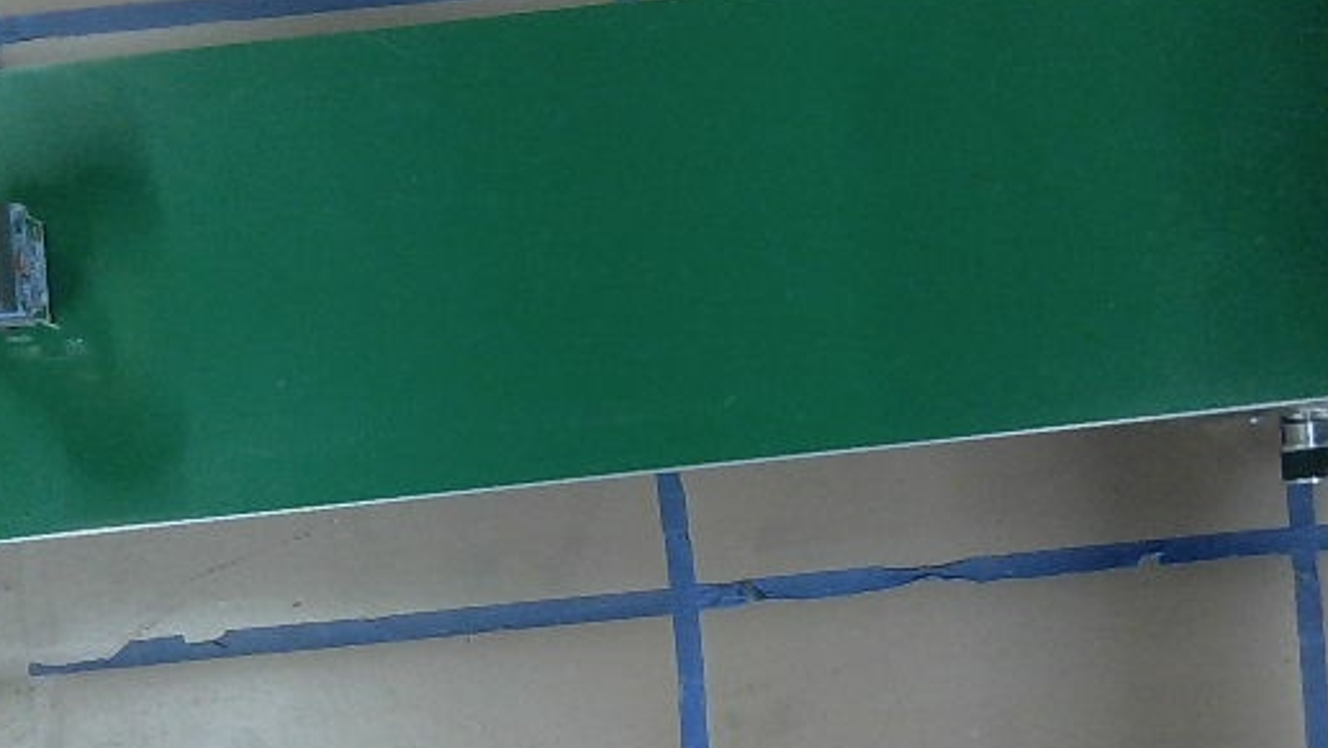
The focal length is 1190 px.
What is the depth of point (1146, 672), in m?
0.456
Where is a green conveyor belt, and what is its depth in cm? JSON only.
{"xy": [1000, 199], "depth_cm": 38.1}
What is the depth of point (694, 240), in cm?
38.2
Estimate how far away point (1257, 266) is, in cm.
37.9
